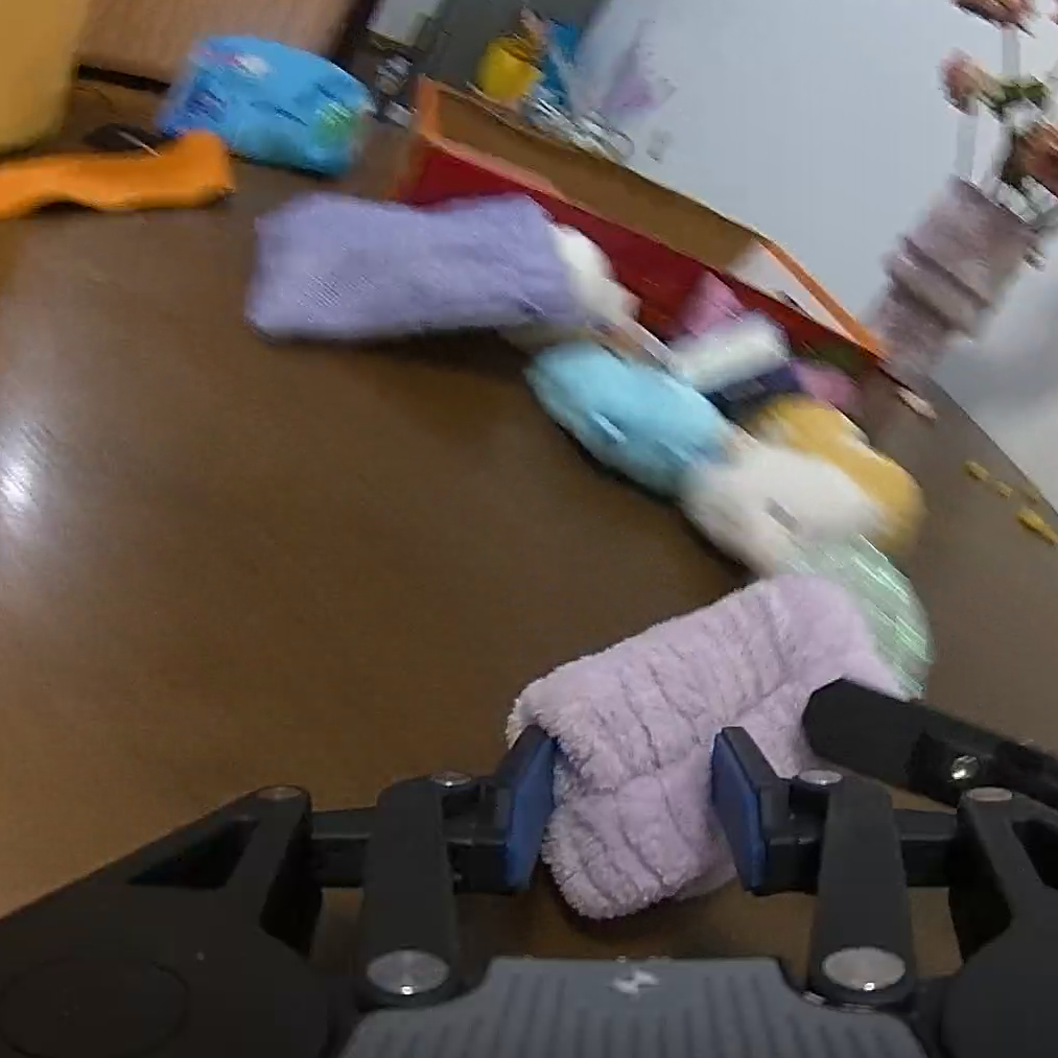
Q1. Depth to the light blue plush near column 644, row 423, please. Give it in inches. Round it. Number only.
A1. 12

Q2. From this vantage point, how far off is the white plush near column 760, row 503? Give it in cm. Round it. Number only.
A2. 31

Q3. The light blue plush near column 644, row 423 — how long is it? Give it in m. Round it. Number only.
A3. 0.09

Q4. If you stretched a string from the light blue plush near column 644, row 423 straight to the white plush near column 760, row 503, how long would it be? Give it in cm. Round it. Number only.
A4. 6

